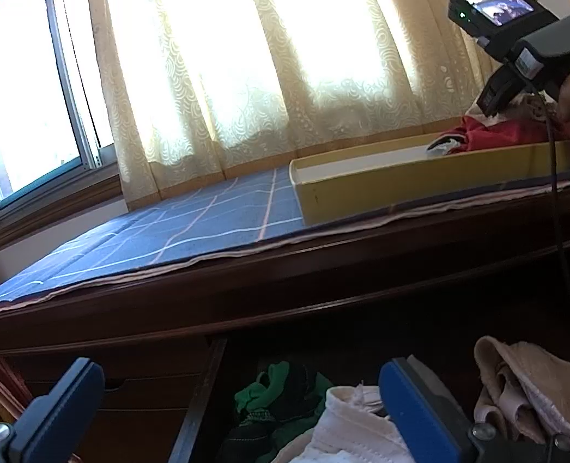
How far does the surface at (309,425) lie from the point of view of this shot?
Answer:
17.2cm.
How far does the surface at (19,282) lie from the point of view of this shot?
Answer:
32.7cm.
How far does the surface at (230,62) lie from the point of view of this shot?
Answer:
69.1cm.
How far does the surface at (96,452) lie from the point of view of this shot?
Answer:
35.1cm.
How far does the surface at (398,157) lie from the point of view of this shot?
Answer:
42.8cm.
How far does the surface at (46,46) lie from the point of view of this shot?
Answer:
78.5cm.
